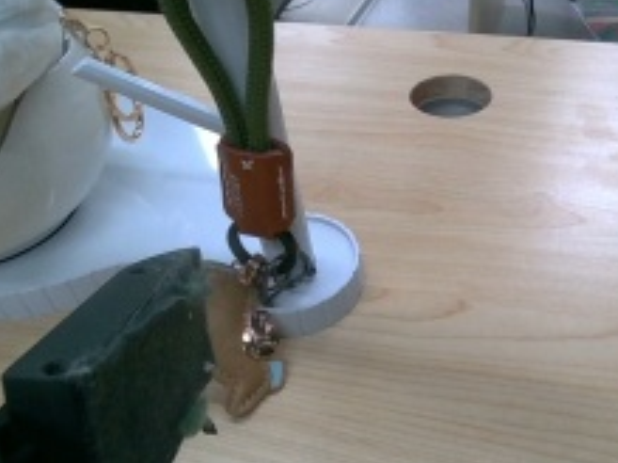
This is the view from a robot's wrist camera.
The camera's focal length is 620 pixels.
Work out how far the point at (591, 35) is from the camera's viewpoint. I need it in centimetres.
Answer: 174.5cm from the camera.
Is the point at (345, 413) at less than 9.3cm from the camera? Yes or no?
Answer: No.
Farther one, the point at (148, 131) or the point at (63, 272)?
Answer: The point at (148, 131) is more distant.
Which object lies further away from the lens, the point at (450, 38) or the point at (213, 455)?
Answer: Farther: the point at (450, 38)
how far is the point at (591, 35) from the point at (63, 272) in real life
I need it in centimetres.
Answer: I'd say 184.9cm.
Measure the straight-line distance from the point at (345, 413) to the point at (450, 38). I need it in centimetres.
Answer: approx 29.9cm
Compute the norm of the vector from the point at (213, 455) to the point at (382, 136). I need it in centimetres.
Answer: Somewhere around 19.8cm.
